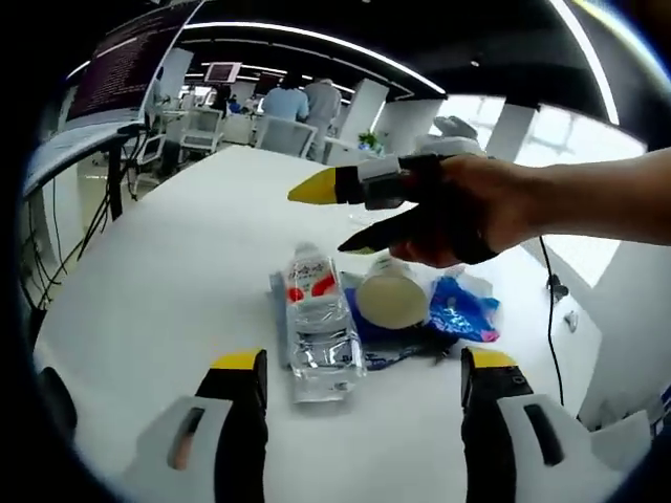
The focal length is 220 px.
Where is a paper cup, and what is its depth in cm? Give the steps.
Location: (392, 298)
Edge pixels: (378, 325), (411, 271)
Apparent size = sqrt((411 - 378)**2 + (325 - 271)**2) = 63 px
Actual size ~ 6.8 cm
Distance = focal length * actual size / apparent size = 220 * 6.8 / 63 = 23.7 cm
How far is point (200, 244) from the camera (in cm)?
24.4
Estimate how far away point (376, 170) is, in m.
0.159
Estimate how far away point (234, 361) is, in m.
0.086
